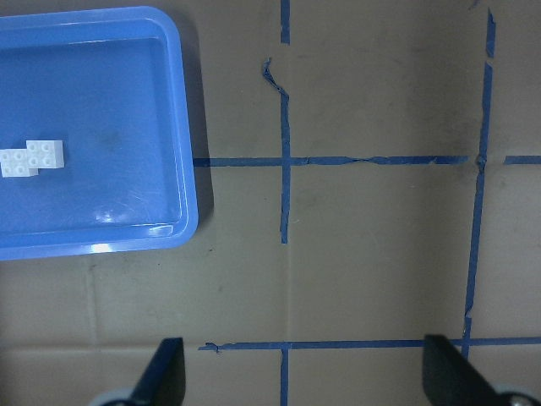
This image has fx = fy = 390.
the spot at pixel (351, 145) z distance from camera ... 0.467 m
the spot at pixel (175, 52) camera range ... 0.418 m
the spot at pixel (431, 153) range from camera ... 0.470 m
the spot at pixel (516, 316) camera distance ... 0.509 m
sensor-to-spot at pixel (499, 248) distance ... 0.492 m
